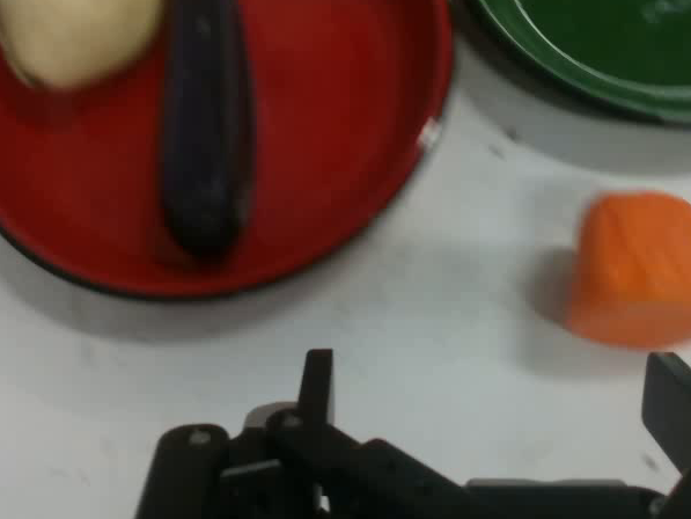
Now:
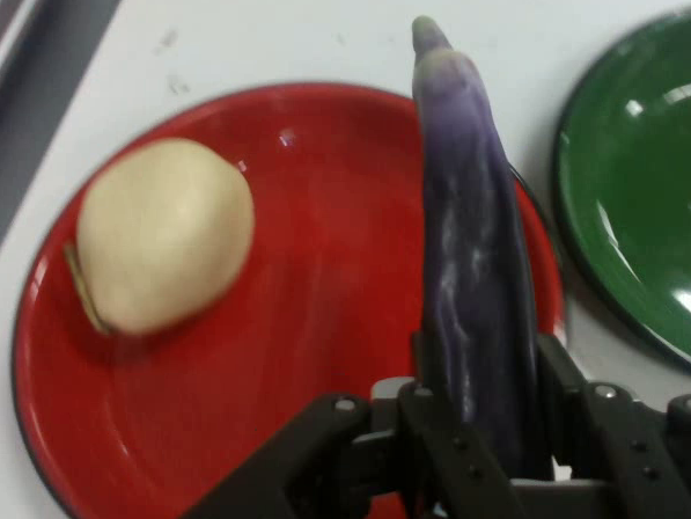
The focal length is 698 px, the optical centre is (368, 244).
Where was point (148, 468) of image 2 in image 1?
[81, 206]
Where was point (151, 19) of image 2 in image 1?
out of view
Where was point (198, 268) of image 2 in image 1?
[110, 16]
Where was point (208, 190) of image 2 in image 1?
out of view
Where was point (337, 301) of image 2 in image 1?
[252, 61]
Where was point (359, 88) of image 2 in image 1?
out of view
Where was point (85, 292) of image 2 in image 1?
[6, 44]
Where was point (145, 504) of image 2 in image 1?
[78, 230]
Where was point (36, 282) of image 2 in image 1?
out of view
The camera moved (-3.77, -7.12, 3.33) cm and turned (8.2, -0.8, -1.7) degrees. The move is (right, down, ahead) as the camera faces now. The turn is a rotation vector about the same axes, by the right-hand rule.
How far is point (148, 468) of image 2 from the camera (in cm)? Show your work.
Match in image 1: (81, 206)
Lens distortion: small
With the camera's turn undone = (81, 206) rotated by (-8.2, 0.8, 1.7) degrees = (92, 298)
Parallax in y = 298 − 468 = -170 px
Pixels from centre = 298 − 244 = 54 px
Depth = (focal length × move down − pixels from centre × move ahead) / parallax = (698 × (-7.12) − 54 × 3.33) / (-170) = (-4969.76 − 179.82) / (-170) = -5149.58 / (-170) = 30.3 cm
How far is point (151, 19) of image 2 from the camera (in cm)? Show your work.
Match in image 1: out of view, so can't triangulate
Depth ≈ 42.7 cm
